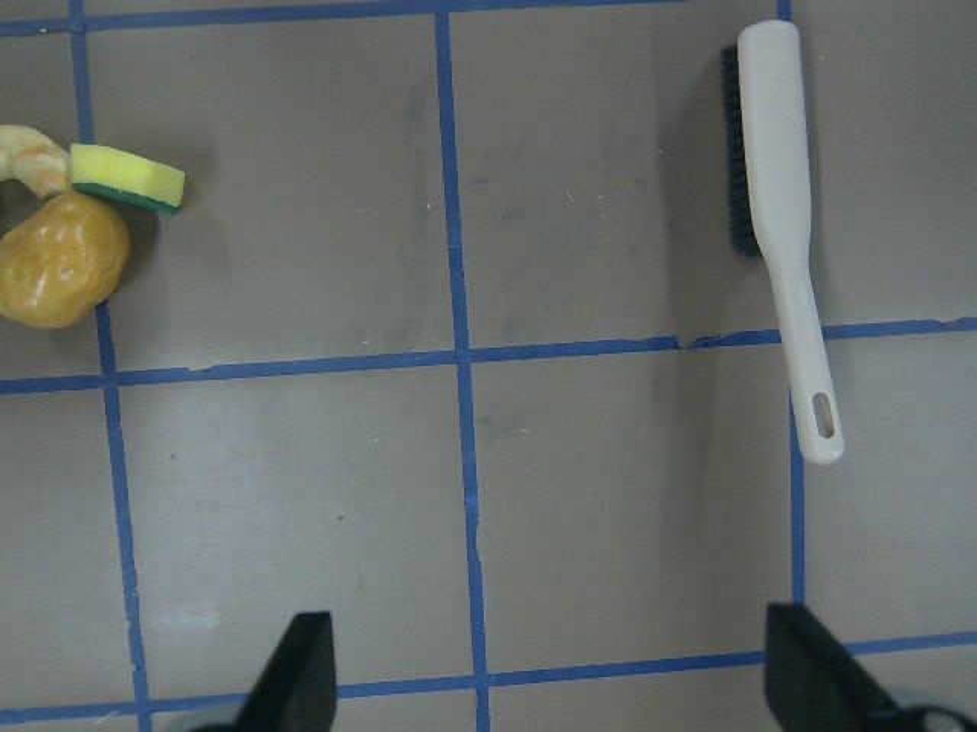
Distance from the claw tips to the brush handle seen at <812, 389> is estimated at 0.323 m.
